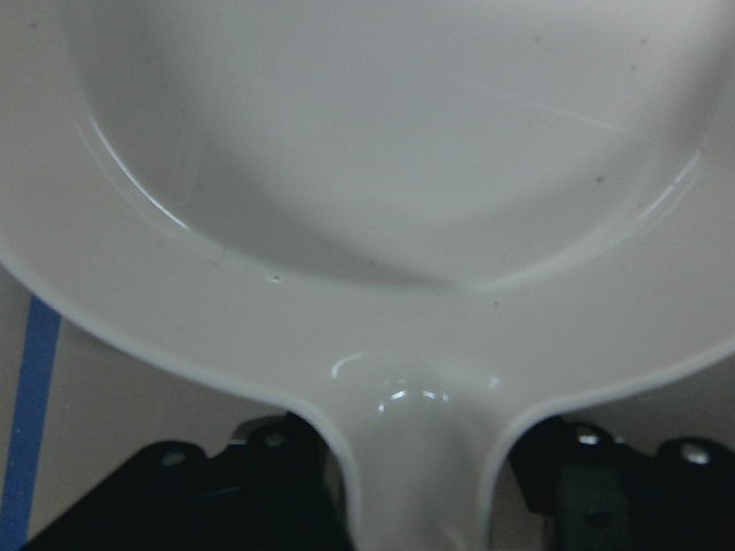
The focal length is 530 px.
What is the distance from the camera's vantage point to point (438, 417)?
122 mm

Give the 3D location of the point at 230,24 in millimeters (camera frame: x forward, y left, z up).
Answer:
(146, 39, 69)

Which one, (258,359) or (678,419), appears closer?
(258,359)

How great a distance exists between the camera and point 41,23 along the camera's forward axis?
135mm

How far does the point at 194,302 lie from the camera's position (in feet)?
0.450

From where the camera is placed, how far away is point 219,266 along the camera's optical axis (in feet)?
0.487

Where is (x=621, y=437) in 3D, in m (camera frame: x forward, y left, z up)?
(0.163, -0.077, -0.050)

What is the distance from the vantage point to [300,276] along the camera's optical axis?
152 mm

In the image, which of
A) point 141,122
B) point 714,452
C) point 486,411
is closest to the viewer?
point 714,452

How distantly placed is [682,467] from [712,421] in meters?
0.086

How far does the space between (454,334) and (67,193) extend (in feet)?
0.346

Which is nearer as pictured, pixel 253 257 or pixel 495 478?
pixel 495 478

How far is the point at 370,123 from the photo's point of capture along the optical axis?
0.494 feet

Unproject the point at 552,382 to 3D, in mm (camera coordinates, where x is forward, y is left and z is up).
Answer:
(126, -43, -26)

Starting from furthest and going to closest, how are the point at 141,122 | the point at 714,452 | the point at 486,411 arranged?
the point at 141,122, the point at 486,411, the point at 714,452

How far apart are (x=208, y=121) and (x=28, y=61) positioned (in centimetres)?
4.5

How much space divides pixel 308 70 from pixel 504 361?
9.5cm

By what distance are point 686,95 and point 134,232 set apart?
158 millimetres

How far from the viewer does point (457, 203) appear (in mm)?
154

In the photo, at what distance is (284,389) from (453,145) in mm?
82

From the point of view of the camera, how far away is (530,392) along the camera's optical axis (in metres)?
0.123

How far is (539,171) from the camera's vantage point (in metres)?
0.153
